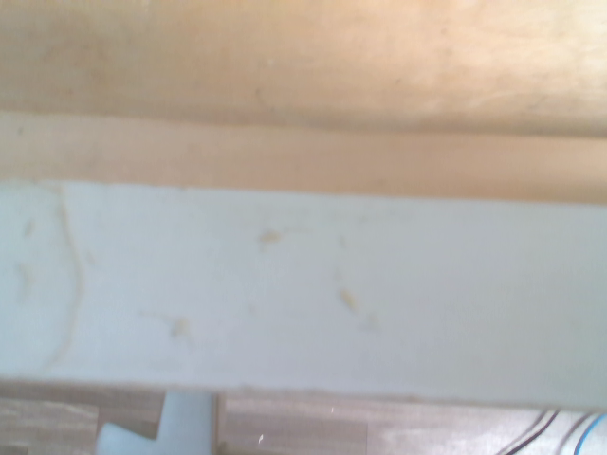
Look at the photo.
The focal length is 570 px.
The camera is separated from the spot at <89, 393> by 85 centimetres.
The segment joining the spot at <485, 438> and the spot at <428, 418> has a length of 8 centimetres.
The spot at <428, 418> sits 84 centimetres from the camera.
